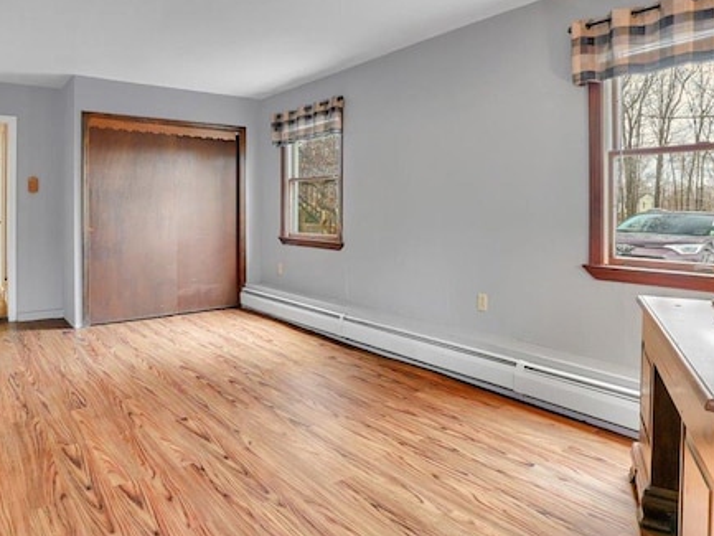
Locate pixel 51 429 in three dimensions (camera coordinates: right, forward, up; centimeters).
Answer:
(-159, 253, -84)

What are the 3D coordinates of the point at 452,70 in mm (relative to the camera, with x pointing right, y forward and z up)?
(664, 3670, 1414)

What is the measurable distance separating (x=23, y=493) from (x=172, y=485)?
1.93 ft

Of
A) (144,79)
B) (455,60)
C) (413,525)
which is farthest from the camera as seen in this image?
(144,79)

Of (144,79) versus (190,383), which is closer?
(190,383)

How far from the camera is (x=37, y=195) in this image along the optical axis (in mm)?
4833

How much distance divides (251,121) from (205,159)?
738mm

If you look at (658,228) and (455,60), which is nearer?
(658,228)

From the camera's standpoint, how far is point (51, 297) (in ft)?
16.5

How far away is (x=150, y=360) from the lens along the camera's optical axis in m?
3.78

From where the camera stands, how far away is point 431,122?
386cm

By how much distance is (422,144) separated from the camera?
3.93 m

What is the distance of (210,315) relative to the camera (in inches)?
212

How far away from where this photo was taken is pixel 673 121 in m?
2.85

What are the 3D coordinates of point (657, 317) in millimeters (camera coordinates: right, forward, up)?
(1016, 1931, -162)

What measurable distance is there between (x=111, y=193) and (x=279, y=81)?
204cm

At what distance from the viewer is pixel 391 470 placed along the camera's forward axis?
7.74 feet

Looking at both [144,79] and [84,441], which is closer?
[84,441]

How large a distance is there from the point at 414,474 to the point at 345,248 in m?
2.63

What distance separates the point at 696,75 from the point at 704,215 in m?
0.71

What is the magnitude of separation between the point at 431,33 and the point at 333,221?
1.92 meters

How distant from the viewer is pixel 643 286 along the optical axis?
291cm

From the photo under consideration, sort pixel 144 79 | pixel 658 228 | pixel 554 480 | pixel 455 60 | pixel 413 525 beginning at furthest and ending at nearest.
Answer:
pixel 144 79 → pixel 455 60 → pixel 658 228 → pixel 554 480 → pixel 413 525
